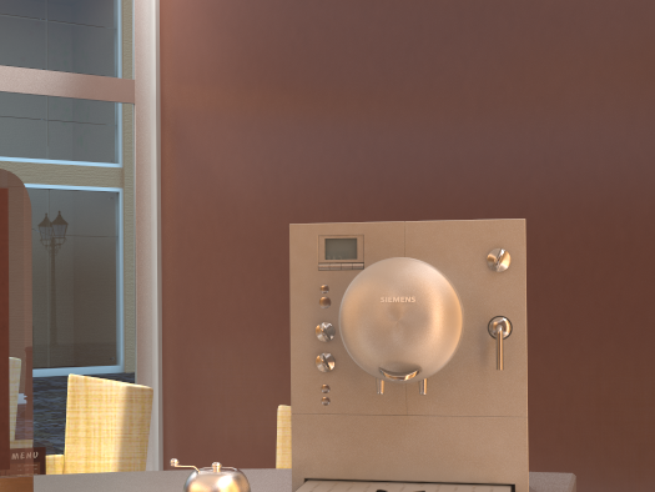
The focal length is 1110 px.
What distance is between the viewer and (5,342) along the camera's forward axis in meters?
1.33

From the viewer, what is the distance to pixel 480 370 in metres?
1.25

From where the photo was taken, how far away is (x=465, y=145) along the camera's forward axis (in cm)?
421

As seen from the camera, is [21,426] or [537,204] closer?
[21,426]

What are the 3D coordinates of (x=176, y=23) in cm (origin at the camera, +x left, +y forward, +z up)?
(88, 645, 129)

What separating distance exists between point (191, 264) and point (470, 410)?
16.7 ft

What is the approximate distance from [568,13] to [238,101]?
2518mm

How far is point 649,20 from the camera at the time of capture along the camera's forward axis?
128 inches

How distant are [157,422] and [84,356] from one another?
60 centimetres

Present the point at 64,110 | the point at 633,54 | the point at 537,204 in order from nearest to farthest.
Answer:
1. the point at 633,54
2. the point at 537,204
3. the point at 64,110

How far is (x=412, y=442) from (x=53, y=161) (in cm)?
536

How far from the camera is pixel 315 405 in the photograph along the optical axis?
1281mm

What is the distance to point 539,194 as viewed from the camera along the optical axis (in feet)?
12.4

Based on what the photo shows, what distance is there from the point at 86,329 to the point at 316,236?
5.29 meters

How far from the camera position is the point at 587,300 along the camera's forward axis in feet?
11.6

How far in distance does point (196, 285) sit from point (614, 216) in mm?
3242

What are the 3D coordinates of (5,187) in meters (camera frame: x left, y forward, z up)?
(0.39, 1.34, 0.07)

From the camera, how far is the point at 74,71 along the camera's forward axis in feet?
21.0

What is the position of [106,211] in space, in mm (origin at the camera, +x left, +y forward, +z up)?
(1301, 6477, 202)

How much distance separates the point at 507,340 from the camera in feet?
4.09

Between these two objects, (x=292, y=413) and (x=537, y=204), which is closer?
(x=292, y=413)

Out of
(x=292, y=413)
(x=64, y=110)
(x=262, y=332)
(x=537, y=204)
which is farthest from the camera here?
(x=64, y=110)

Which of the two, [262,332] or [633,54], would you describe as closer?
[633,54]
